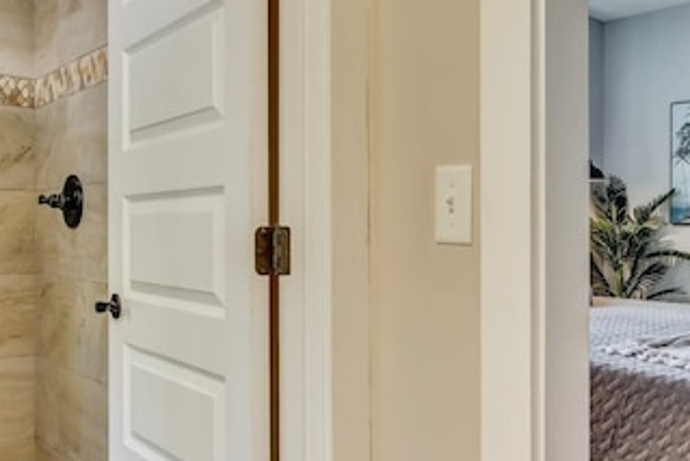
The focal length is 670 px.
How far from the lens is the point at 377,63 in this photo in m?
1.14

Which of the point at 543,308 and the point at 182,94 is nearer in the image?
the point at 543,308

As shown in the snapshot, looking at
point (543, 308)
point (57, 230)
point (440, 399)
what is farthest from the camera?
point (57, 230)

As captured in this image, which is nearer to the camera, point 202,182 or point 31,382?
point 202,182

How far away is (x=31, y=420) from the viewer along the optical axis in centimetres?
257

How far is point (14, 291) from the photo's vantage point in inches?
100

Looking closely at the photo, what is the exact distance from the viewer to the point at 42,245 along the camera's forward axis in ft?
8.30

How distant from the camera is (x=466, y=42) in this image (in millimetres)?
974

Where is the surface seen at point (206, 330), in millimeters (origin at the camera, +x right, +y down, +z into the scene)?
(-258, 191, 1317)

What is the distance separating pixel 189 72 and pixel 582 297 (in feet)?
2.95

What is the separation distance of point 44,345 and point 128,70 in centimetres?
127

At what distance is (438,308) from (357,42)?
46 centimetres

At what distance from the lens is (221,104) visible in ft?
4.15

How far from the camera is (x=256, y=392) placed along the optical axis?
118 cm

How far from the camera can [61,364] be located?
236 cm

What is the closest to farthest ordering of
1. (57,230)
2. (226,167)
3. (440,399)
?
(440,399)
(226,167)
(57,230)

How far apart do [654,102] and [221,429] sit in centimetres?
459

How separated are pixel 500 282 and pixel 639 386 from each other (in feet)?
5.30

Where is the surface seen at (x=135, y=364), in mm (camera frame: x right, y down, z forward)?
(-482, 315, 1629)

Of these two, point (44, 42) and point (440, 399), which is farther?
point (44, 42)

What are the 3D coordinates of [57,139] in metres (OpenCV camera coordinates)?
(-0.96, -0.31, 2.39)

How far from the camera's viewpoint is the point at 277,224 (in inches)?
46.5

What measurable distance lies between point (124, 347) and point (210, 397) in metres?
0.46
